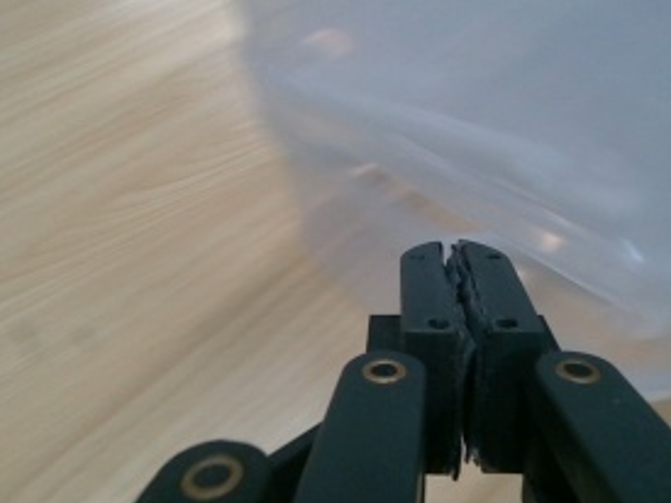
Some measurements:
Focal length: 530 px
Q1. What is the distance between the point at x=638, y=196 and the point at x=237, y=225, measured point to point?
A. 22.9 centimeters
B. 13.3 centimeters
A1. A

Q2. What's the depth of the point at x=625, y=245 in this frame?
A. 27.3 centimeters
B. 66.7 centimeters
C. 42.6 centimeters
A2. A

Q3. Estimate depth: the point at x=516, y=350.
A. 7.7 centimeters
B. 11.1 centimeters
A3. A

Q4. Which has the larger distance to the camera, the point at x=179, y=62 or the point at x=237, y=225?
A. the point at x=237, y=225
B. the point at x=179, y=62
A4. B

